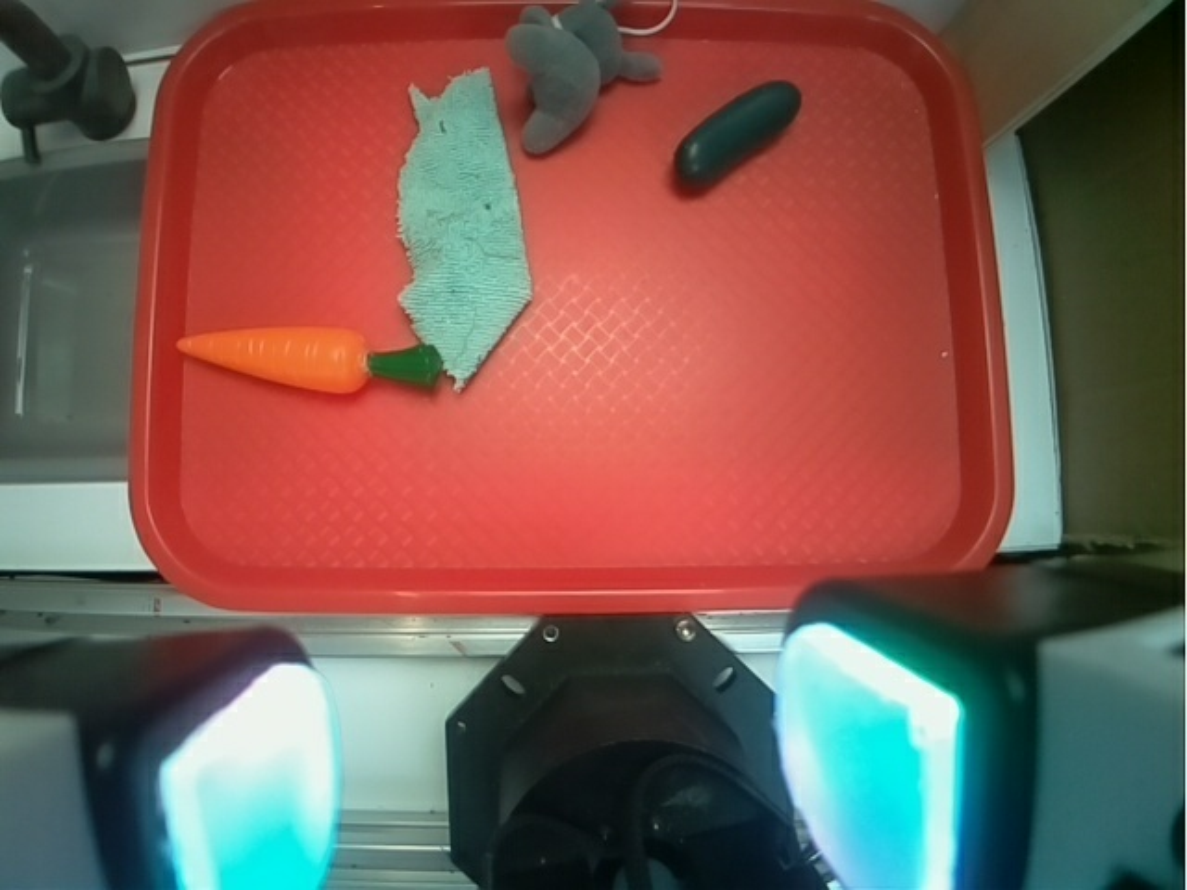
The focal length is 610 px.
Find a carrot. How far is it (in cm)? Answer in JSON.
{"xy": [279, 356], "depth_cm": 26.3}
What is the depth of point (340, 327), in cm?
27.8
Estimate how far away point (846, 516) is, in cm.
27.7
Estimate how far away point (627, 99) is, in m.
0.29
